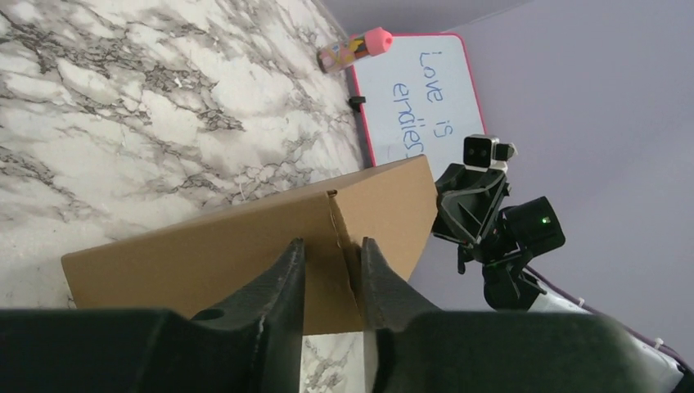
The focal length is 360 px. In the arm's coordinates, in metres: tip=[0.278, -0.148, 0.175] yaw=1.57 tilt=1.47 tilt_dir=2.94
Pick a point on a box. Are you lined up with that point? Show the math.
Box: pixel (177, 268)
Going straight down, the gripper lands at: (333, 245)
Error right in the picture ~ -0.007 m
Error up in the picture ~ -0.001 m
Picture right, in the arm's axes = (cos(yaw), sin(yaw)) = (cos(1.57), sin(1.57)) = (0.001, 1.000)
Picture up, in the arm's axes = (-sin(yaw), cos(yaw)) = (-1.000, 0.001)
Move = error right * picture right + error up * picture up = -0.007 * (0.001, 1.000) + (-0.001) * (-1.000, 0.001) = (0.001, -0.007) m
Goal = tip + move = (0.278, -0.148) + (0.001, -0.007) = (0.279, -0.155) m
Length of the move = sqrt(0.001**2 + (-0.007)**2) = 0.007 m
Lined up (within 0.02 m)? 0.007 < 0.02, so yes
